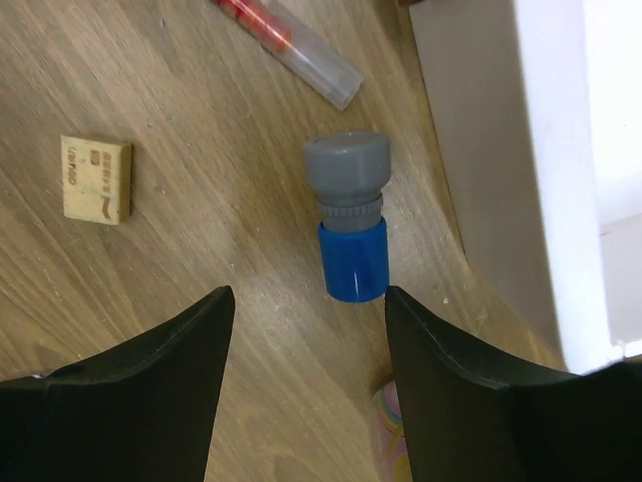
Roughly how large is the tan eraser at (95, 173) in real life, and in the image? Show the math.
Actual size ~ 3.2 cm
Opposite edges: (94, 221), (96, 138)
Size in the image = sqrt((96 - 94)**2 + (221 - 138)**2) = 83 px
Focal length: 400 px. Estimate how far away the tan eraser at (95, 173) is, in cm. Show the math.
Depth = focal length * actual size / size in the image = 400 * 3.2 / 83 = 15.4 cm
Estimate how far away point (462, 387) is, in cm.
6.6
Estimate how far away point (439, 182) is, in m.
0.171
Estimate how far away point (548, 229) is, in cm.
9.8
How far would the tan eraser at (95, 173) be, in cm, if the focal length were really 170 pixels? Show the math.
Depth = focal length * actual size / size in the image = 170 * 3.2 / 83 = 6.6 cm
